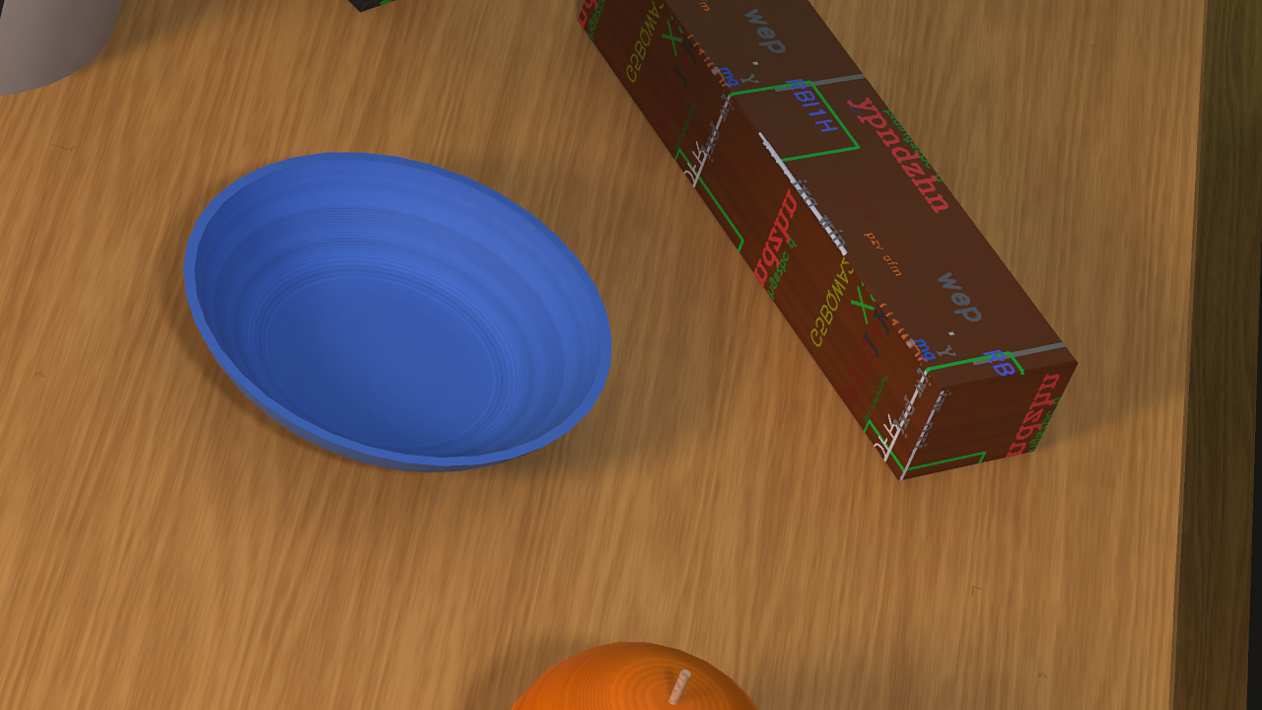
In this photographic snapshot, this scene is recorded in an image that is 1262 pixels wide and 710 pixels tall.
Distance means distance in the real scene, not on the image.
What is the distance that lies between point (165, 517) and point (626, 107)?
0.238 m

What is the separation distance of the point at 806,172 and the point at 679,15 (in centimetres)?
6.9

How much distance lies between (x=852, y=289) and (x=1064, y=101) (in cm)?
17.2

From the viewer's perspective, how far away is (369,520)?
3.685ft

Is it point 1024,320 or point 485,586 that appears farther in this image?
point 1024,320

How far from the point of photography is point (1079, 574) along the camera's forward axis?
3.887 feet

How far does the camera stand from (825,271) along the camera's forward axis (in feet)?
3.949

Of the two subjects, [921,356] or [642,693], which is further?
[921,356]

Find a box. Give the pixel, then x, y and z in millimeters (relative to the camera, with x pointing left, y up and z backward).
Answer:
[842,225], at (-60, 37, -1203)

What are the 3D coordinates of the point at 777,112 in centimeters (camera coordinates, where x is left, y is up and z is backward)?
(-4.2, 7.0, -123.0)

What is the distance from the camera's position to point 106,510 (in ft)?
3.607

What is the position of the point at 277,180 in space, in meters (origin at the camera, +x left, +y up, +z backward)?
(0.097, 0.048, -1.171)

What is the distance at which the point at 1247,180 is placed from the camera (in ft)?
8.134

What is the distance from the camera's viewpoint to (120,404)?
1.127 metres

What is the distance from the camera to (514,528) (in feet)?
3.727

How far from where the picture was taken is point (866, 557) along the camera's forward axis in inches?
45.90

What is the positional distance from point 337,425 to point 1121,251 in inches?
10.94
